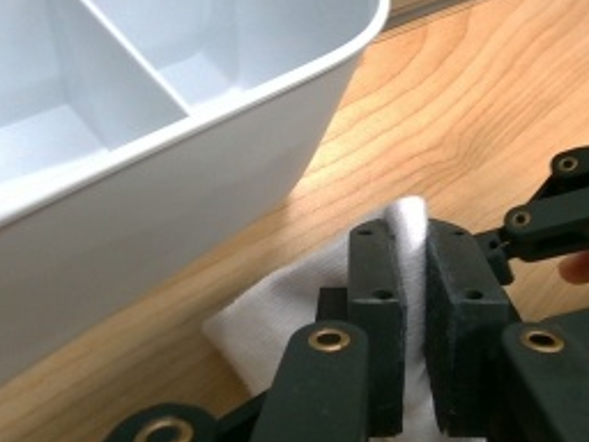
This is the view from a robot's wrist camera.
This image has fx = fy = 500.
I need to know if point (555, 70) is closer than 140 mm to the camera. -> No
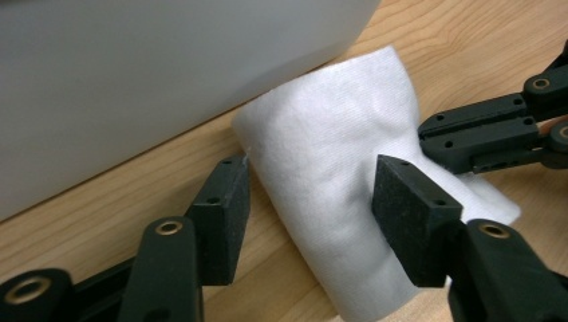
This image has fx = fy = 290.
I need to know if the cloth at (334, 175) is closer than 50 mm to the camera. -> No
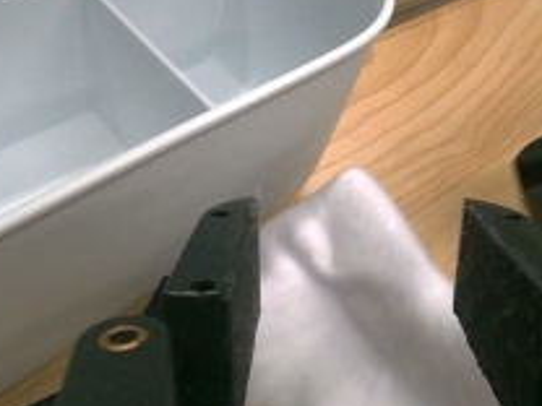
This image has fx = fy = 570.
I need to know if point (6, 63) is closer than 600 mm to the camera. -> Yes
